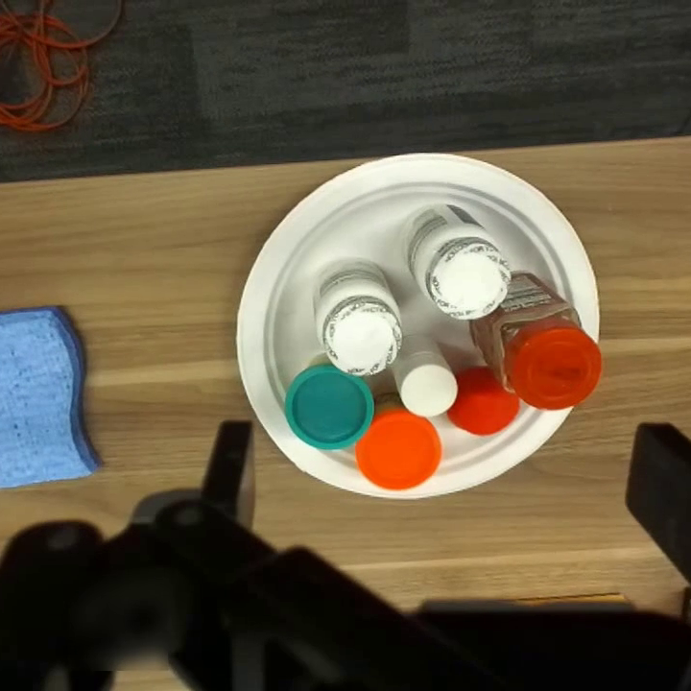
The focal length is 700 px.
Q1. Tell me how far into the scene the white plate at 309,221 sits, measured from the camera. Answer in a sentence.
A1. Along the camera's viewing axis, the white plate at 309,221 is 0.397 m out.

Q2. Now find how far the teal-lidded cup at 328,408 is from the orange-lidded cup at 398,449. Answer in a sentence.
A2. The real-world distance between the orange-lidded cup at 398,449 and the teal-lidded cup at 328,408 is approximately 0.049 m.

